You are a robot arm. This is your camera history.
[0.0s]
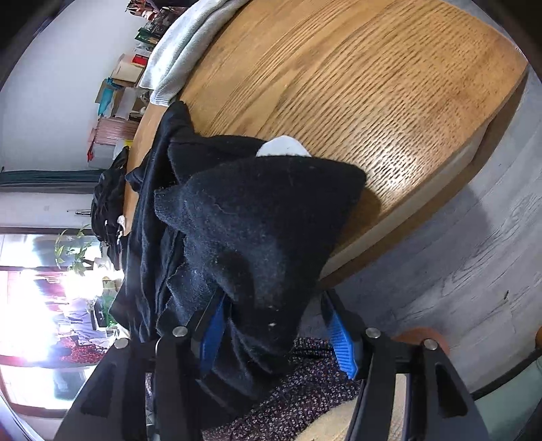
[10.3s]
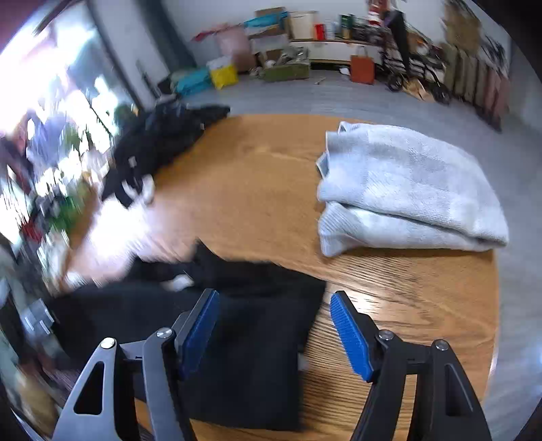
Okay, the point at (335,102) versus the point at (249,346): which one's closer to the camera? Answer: The point at (249,346).
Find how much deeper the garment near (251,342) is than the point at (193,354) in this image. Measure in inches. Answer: 4.3 inches.
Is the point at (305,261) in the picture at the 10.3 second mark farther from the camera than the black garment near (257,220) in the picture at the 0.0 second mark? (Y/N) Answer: Y.
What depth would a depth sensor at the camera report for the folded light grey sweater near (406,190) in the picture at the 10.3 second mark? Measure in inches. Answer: 8.0 inches.
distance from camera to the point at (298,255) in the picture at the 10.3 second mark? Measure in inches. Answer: 10.4 inches.
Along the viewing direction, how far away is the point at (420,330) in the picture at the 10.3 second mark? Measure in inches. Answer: 7.2 inches.
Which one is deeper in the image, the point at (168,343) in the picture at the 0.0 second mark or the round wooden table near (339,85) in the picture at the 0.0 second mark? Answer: The round wooden table near (339,85) in the picture at the 0.0 second mark.
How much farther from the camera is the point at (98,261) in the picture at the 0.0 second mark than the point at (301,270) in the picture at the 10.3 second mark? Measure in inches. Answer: 18.1 inches.
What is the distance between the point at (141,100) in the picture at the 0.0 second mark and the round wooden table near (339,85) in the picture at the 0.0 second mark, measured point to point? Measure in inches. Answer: 95.4 inches.
